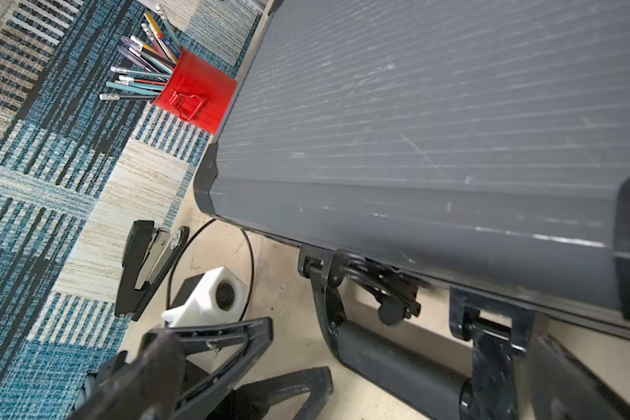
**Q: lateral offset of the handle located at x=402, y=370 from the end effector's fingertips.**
Roughly 0.9 in to the right.

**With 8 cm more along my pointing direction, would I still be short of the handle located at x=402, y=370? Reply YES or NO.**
NO

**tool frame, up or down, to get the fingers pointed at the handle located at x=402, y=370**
It's down in the gripper's frame.

